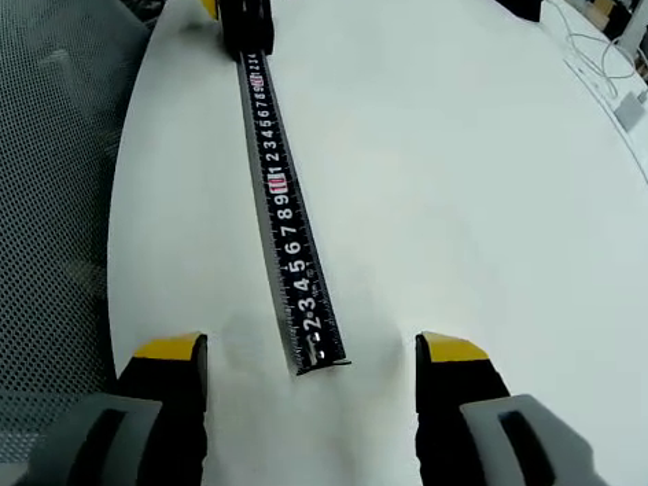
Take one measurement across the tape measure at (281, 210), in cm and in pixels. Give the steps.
Physical size ~ 2.7 cm
Endpoints: (259, 217), (304, 205)
Apparent size = sqrt((304 - 259)**2 + (217 - 205)**2) = 47 px
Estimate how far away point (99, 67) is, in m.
0.224
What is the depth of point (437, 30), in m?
0.277
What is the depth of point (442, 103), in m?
0.217
